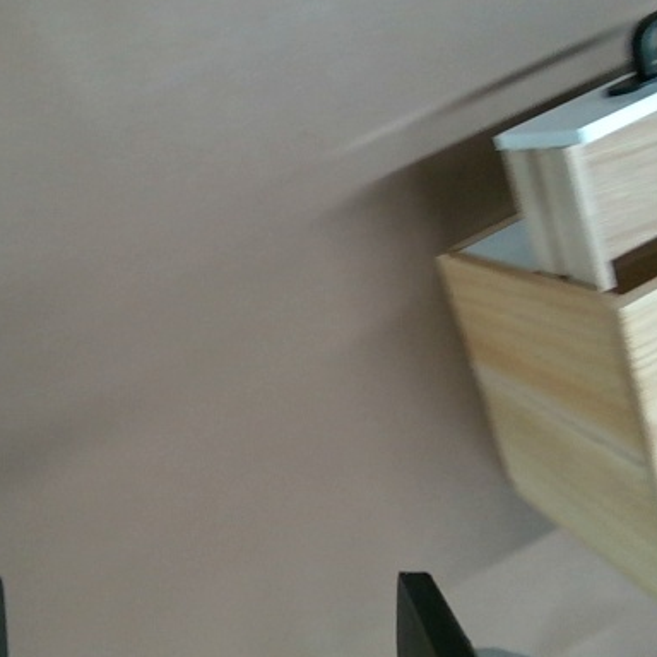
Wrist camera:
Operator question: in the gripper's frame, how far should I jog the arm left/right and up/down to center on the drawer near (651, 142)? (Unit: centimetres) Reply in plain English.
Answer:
The sideways and vertical offset from the gripper's axis to the drawer near (651, 142) is 25.4 cm to the right and 15.8 cm up.
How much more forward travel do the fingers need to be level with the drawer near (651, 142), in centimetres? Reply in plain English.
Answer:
Along where the gripper points, the separation between its tips and the drawer near (651, 142) is 24.7 cm.
